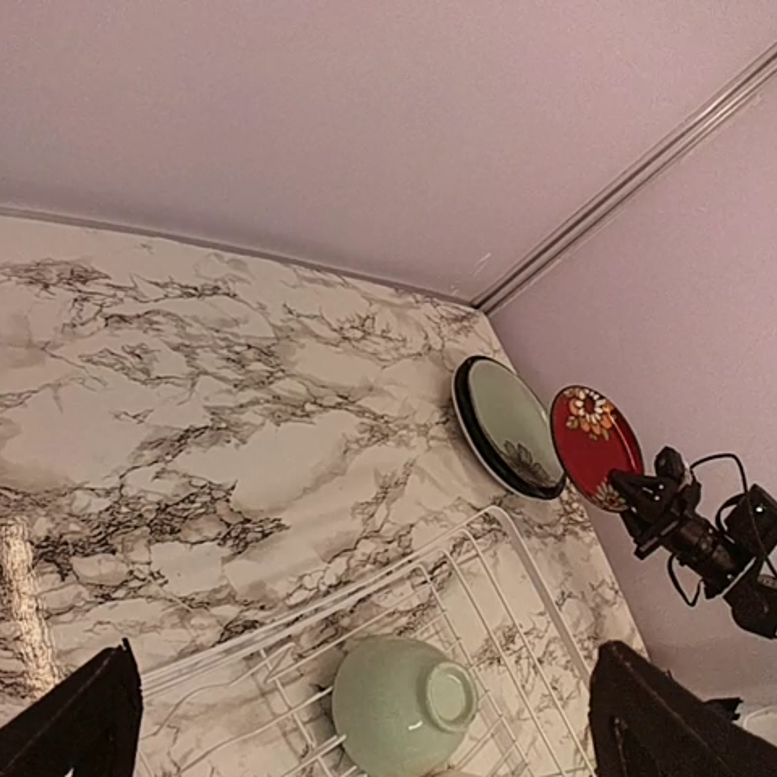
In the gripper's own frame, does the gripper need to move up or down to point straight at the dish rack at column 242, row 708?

Down.

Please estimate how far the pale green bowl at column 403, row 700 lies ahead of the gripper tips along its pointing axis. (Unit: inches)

Approximately 6.0 inches.

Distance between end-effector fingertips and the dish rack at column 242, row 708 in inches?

Approximately 11.7 inches.

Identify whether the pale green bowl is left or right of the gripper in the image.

Right.

